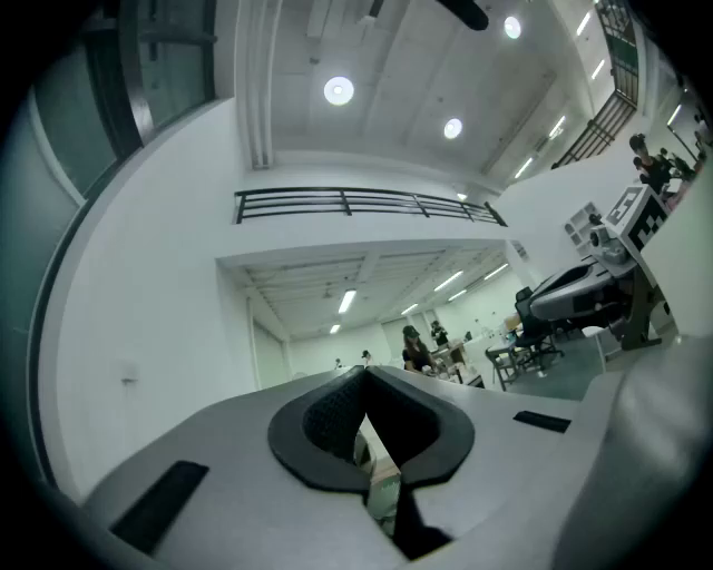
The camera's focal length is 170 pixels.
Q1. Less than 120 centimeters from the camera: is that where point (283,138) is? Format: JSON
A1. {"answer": false}

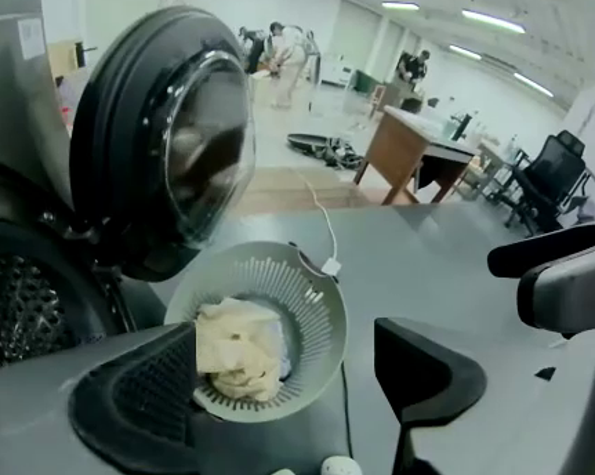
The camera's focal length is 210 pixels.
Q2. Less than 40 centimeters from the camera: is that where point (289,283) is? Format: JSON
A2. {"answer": false}

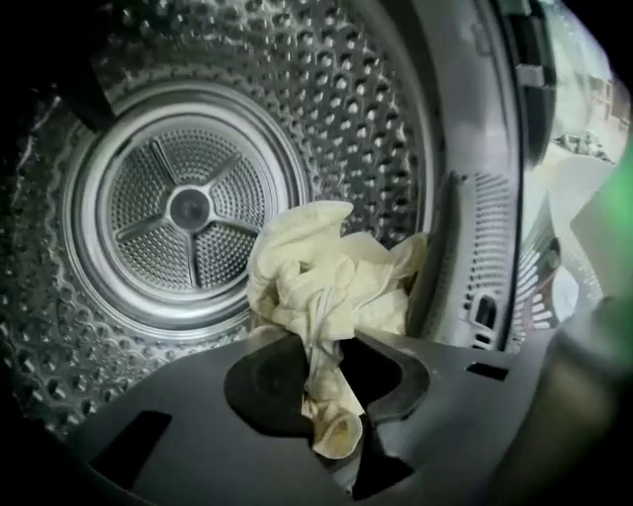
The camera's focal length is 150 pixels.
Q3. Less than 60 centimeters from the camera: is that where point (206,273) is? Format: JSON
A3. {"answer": true}

